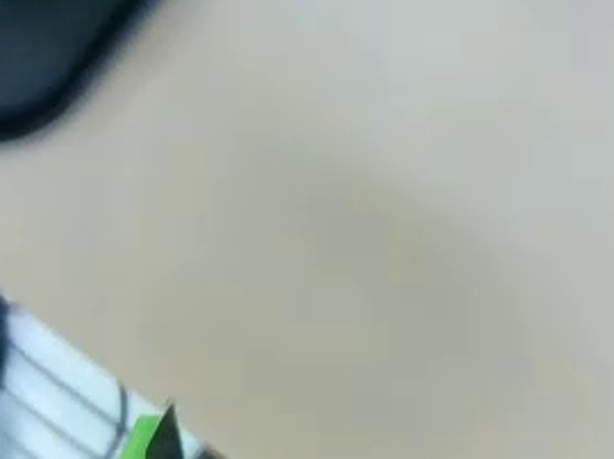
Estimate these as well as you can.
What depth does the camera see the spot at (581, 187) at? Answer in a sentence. From where the picture was taken, the spot at (581, 187) is about 34.4 cm away.
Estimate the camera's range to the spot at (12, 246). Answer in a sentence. The distance from the camera to the spot at (12, 246) is 34.7 cm.
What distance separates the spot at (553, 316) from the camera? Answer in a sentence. From where the picture was taken, the spot at (553, 316) is about 35.6 cm away.
